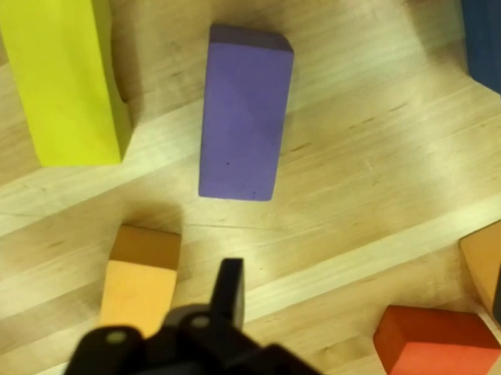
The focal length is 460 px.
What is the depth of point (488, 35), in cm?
21.2
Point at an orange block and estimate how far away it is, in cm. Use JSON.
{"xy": [438, 345], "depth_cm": 31.2}
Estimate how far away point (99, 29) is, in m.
0.189
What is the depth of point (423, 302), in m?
0.340
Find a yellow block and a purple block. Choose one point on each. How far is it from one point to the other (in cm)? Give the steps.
Yellow block: pixel (56, 30), depth ~ 18.2 cm
Purple block: pixel (251, 55), depth ~ 19.8 cm
Difference in the image plane ~ 7.6 cm
Depth difference = 19.8 - 18.2 = 1.6 cm
Straight-line distance = sqrt(difference in the image plane**2 + depth difference**2) = sqrt(7.6**2 + 1.6**2) = 7.8 cm
